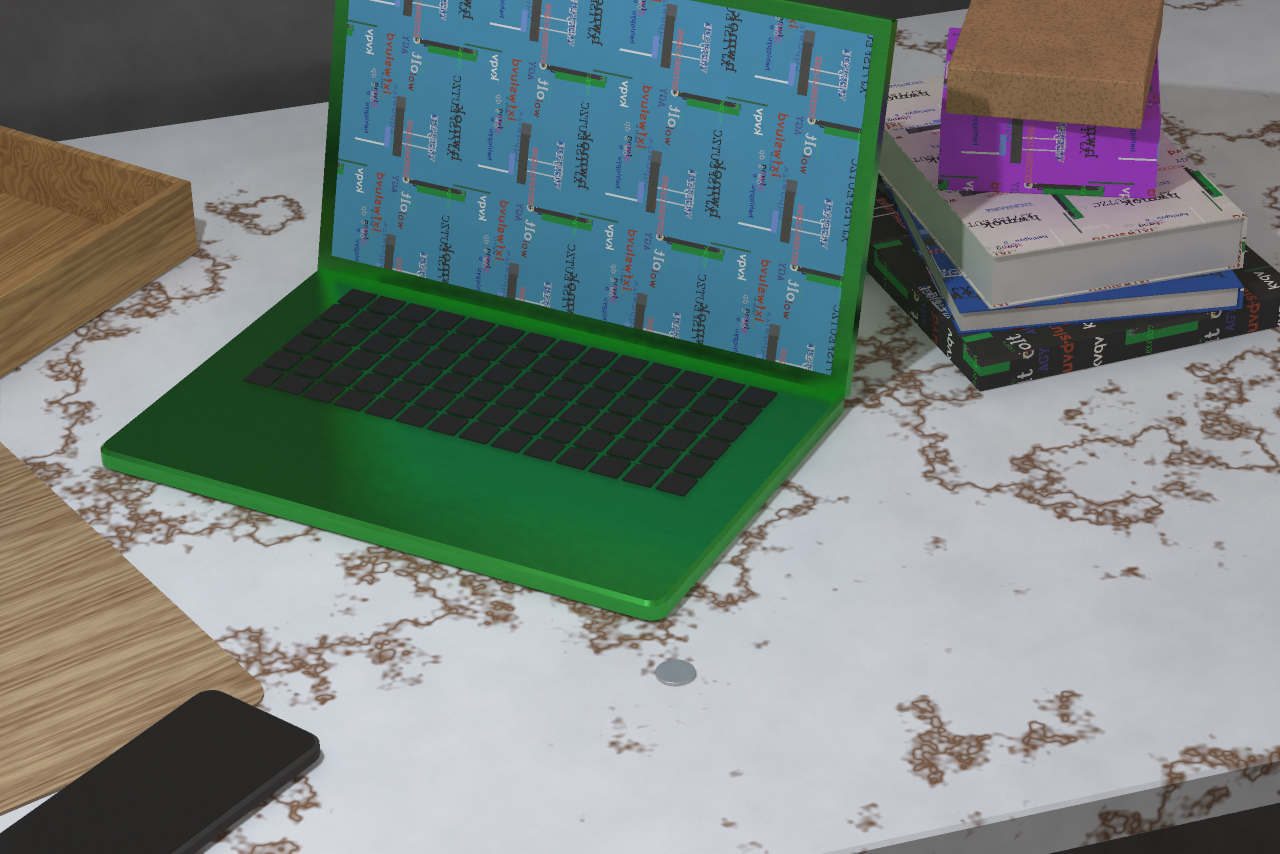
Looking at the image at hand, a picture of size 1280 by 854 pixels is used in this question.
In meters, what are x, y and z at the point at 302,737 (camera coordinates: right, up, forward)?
(-0.151, -0.139, 1.362)

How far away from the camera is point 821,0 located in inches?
80.88

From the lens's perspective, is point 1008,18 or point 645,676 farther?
point 1008,18

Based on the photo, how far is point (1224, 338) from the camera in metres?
1.672

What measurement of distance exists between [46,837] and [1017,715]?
436mm

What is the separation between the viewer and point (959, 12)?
205.2 cm

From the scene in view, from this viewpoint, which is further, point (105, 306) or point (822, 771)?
point (105, 306)

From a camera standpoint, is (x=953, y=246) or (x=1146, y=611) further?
(x=953, y=246)

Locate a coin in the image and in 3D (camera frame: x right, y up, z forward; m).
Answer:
[675,672], at (0.016, -0.114, 1.413)

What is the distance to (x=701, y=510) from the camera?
4.959 ft

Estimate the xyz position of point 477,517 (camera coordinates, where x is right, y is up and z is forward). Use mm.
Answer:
(-81, -45, 1509)

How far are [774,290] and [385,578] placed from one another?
10.72 inches

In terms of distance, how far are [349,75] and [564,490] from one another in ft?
1.004

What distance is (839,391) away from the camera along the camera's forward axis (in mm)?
1605

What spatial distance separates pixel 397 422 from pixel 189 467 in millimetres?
111

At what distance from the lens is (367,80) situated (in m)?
1.688

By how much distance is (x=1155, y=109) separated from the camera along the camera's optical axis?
1655 mm

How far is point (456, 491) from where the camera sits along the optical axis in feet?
5.020
